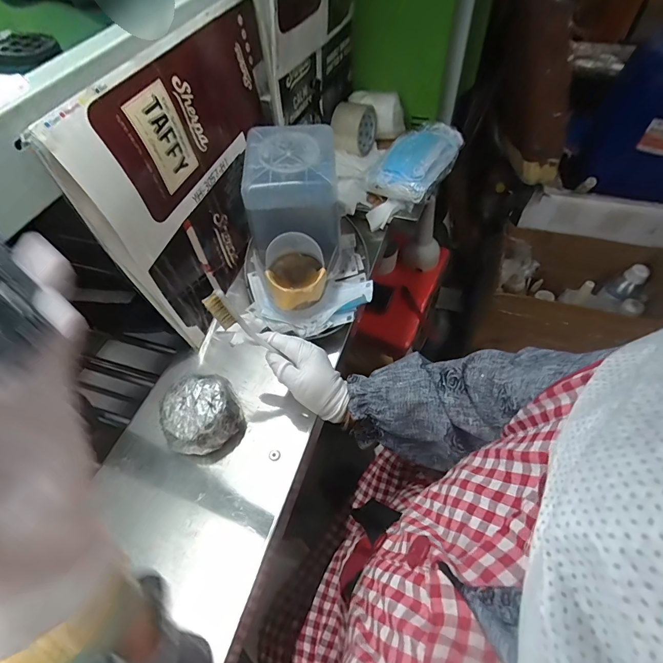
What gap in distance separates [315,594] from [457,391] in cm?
34.2

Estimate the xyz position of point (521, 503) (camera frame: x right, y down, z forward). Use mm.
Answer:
(133, 121, 268)

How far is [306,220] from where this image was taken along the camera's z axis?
0.557m

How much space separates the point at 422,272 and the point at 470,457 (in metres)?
0.672

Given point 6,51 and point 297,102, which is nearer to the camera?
point 6,51

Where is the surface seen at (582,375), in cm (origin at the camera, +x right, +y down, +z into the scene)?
(17.8, 3.1, 27.2)

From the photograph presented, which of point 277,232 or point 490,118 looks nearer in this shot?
point 277,232

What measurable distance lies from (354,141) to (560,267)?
0.805 metres

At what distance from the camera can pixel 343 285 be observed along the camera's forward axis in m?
0.622

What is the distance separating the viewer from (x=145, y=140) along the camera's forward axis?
0.435 meters

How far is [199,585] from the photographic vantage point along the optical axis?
2.391ft

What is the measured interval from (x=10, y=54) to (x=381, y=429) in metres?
0.576

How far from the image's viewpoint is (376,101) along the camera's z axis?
2.611ft

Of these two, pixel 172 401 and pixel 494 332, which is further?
pixel 494 332

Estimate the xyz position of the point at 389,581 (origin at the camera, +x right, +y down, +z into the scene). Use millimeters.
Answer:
(42, 183, 280)

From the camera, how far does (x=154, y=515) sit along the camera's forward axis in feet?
2.526

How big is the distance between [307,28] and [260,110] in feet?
0.492

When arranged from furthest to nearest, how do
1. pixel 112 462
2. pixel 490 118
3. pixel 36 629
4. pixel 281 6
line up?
pixel 490 118, pixel 112 462, pixel 281 6, pixel 36 629

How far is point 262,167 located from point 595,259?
1.075 meters

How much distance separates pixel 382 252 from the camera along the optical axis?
0.931m

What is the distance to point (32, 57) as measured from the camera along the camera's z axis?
409 millimetres

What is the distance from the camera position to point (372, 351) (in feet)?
2.985

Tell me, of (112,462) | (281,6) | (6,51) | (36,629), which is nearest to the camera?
(36,629)
